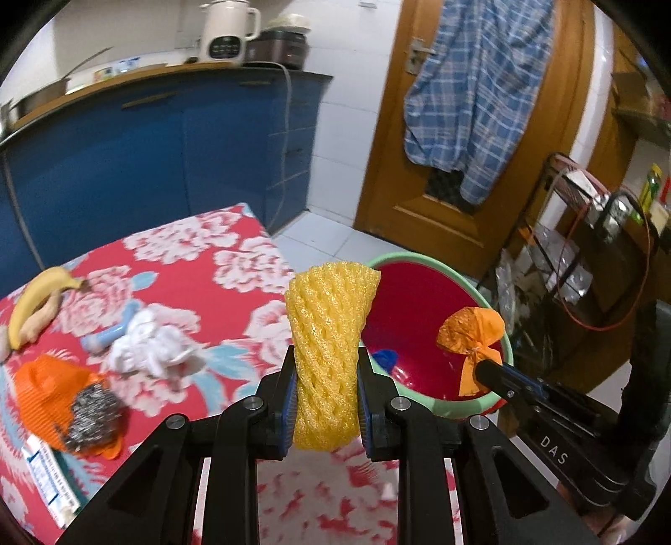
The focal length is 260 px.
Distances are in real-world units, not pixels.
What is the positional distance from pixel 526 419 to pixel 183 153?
0.809 meters

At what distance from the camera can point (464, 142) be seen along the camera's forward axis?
79.0 cm

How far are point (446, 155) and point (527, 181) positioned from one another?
1.292 ft

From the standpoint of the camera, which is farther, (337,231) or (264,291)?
(337,231)

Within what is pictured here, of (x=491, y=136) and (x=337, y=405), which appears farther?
(x=491, y=136)

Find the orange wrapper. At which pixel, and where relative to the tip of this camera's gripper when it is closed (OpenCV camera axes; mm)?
(471, 335), offset (108, 2, 43)

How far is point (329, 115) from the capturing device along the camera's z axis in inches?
41.58

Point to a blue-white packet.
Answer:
(46, 477)

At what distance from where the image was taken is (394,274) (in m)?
0.387

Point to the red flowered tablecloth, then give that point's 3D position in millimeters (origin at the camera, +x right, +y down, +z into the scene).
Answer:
[209, 260], at (-146, -33, 292)

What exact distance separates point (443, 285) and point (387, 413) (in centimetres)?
36.4

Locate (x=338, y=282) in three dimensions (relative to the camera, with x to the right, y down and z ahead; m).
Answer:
(0.004, -0.002, 0.113)

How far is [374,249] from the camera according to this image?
130.5 cm

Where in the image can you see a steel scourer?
(92, 414)

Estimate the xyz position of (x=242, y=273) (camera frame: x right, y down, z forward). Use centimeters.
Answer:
(-10.0, -1.6, 28.4)

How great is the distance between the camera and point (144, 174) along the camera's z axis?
0.473 metres

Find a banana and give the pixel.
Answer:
(32, 302)

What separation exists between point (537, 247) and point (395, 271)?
461mm

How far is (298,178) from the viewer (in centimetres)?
121.0

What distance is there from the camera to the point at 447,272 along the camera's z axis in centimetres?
38.2

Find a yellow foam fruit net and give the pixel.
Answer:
[328, 335]

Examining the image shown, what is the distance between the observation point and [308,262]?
115.8 cm

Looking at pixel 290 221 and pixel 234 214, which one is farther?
pixel 290 221
